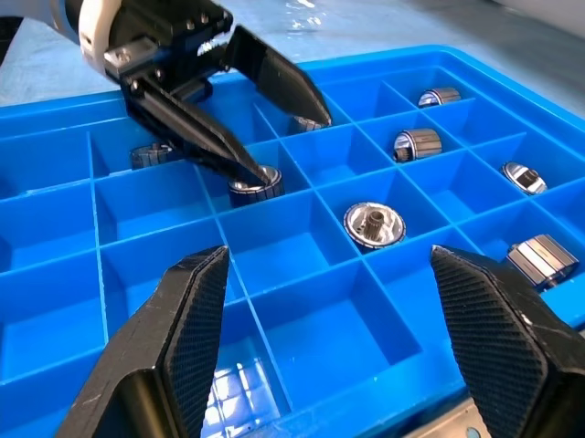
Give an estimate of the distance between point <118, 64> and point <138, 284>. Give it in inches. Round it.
4 inches
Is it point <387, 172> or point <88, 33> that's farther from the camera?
point <387, 172>
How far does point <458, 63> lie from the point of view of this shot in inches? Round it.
11 inches
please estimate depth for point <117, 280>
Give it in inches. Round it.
7 inches
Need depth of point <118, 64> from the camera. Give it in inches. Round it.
6 inches
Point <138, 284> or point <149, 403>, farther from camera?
point <138, 284>
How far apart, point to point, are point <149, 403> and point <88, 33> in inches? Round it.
7 inches
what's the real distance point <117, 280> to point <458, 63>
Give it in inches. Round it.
11 inches
